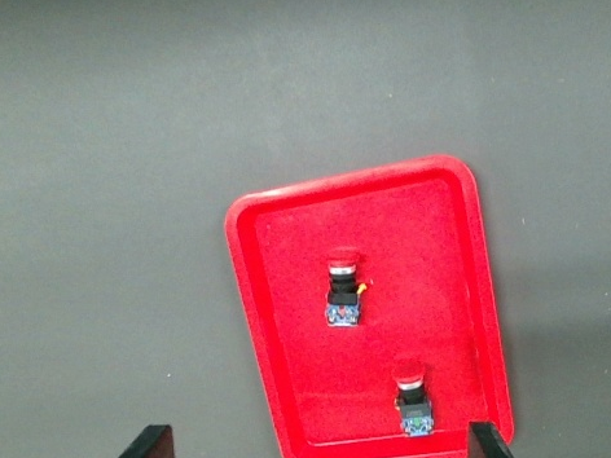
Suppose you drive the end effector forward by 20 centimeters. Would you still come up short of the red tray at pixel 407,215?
Yep

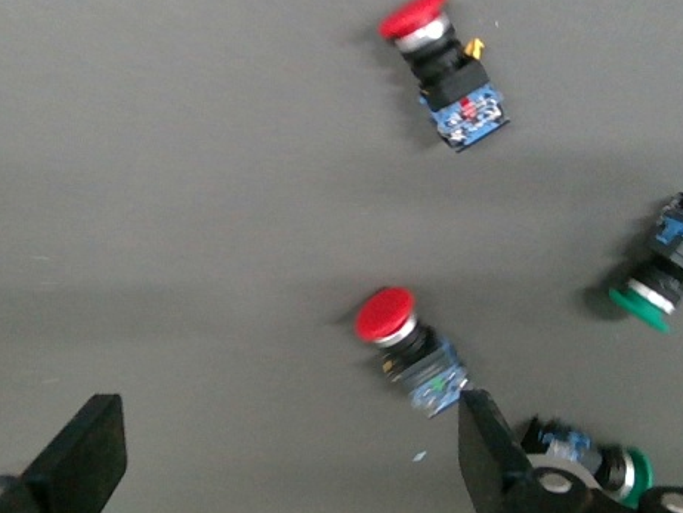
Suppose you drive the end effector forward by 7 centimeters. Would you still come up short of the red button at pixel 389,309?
Yep

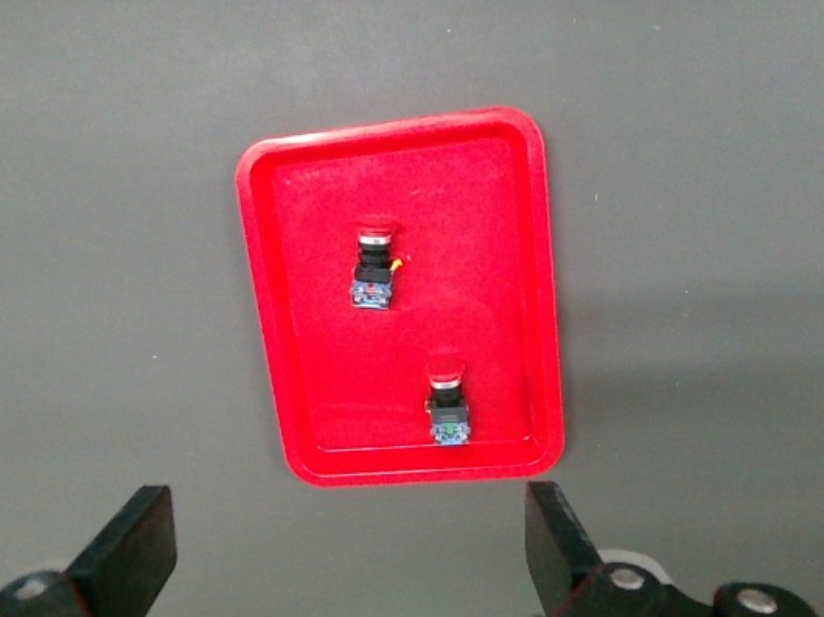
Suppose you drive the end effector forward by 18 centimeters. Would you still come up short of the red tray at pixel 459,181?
Yep

